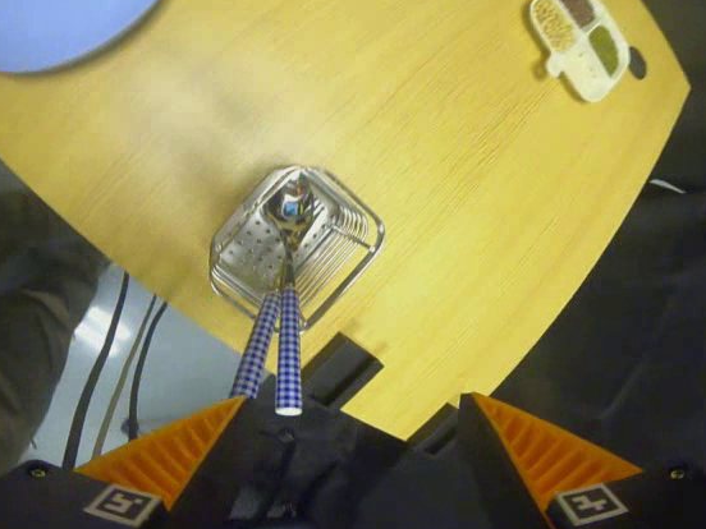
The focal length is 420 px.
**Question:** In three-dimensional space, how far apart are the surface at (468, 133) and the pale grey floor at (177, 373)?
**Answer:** 106.0 centimetres

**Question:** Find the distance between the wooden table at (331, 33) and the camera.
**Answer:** 29.4 centimetres

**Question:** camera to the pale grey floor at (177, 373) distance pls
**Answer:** 107.5 centimetres

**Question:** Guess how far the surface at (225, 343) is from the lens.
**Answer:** 34.7 centimetres

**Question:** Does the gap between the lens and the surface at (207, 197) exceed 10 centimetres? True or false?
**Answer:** True

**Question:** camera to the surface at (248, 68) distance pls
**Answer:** 28.6 centimetres

